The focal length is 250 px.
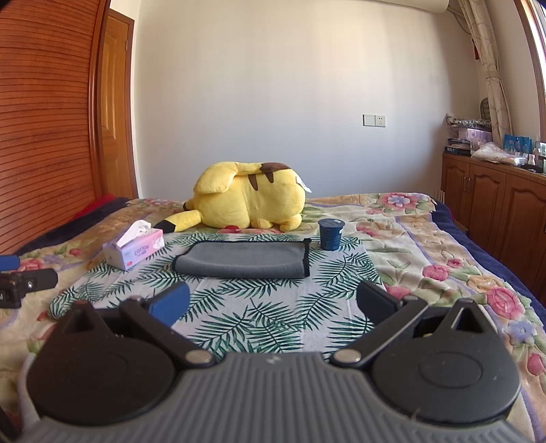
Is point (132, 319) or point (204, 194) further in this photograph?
point (204, 194)

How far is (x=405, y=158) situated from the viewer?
1591 mm

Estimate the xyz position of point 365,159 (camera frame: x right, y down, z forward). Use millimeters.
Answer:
(634, -447, 1637)

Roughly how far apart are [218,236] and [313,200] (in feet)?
1.567

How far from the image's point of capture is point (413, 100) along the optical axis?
56.84 inches

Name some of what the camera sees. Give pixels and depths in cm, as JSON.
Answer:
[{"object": "dark cup", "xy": [331, 234], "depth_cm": 58.4}]

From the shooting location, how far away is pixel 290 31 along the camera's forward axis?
1396 millimetres

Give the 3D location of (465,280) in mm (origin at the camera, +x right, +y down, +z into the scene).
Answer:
(430, 128, 440)

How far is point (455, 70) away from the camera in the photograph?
1.285 m

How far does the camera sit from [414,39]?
1.270 meters

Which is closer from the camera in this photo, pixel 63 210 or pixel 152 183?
pixel 63 210

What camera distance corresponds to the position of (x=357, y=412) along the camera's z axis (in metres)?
0.038

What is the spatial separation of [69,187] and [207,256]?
70.3 cm

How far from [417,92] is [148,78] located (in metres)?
2.050

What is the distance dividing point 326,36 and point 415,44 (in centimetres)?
67.8

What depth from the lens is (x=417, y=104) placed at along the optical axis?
1.447 m

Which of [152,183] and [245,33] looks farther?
[152,183]

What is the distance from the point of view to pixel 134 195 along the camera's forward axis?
1845mm
